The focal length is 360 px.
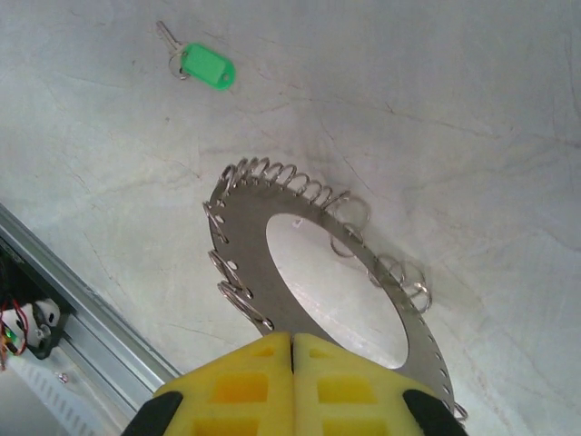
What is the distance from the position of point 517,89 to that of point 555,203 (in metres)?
0.064

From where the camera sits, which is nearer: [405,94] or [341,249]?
[405,94]

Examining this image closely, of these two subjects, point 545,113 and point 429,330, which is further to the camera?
point 429,330

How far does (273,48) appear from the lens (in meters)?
0.244

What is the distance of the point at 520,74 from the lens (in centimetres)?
18.9

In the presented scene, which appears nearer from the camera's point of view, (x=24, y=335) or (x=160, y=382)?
(x=160, y=382)

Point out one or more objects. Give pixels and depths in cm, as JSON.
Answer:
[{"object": "green-headed key", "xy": [207, 69], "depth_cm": 25.9}]

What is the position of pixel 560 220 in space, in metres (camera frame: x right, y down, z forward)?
(0.145, 0.001, 0.186)

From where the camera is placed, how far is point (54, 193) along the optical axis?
1.128ft

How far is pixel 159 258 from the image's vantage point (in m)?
0.296

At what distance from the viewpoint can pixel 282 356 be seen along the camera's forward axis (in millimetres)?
77

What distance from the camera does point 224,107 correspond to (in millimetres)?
262

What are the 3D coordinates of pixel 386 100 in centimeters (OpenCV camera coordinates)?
(6.1, -7.3, 21.7)

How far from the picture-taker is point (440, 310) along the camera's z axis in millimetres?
212

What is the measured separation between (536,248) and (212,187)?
0.211m

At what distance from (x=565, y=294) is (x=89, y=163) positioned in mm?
365

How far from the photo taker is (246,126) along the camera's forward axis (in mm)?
256

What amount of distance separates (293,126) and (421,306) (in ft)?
0.465
